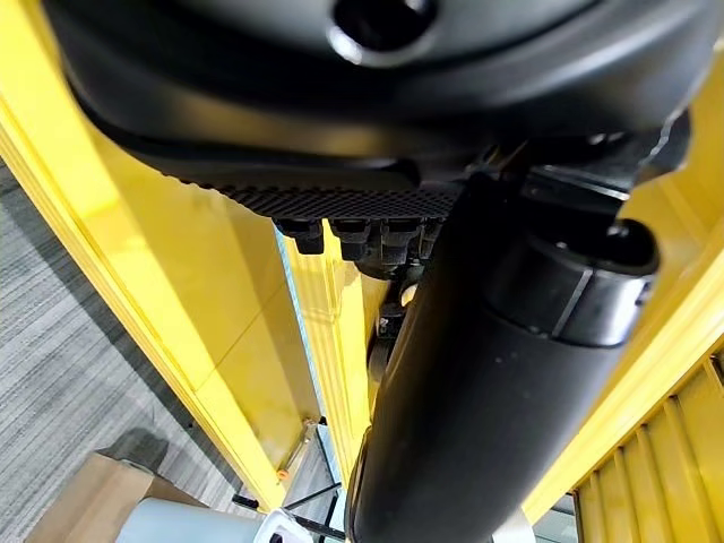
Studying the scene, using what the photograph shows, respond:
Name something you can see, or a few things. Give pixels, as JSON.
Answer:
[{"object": "yellow boards", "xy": [203, 284]}]

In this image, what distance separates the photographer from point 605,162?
2.05 inches

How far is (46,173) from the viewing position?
1.686ft

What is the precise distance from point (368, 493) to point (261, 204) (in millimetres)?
84

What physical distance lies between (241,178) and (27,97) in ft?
2.228

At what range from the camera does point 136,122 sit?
0.058m

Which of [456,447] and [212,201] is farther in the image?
[212,201]

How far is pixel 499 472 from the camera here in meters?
0.072

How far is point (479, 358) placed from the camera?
62mm

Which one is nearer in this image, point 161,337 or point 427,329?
point 427,329

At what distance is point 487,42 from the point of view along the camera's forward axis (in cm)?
4.3

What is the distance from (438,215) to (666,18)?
5.0 centimetres

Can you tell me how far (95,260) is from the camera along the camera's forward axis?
609 mm

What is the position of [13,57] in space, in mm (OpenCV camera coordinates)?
(-507, -314, 454)

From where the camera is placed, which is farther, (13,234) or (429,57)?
(13,234)

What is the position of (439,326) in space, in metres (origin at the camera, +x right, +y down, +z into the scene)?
(0.012, 0.008, 0.065)

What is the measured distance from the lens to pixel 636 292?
0.051 m

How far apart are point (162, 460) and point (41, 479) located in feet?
0.945
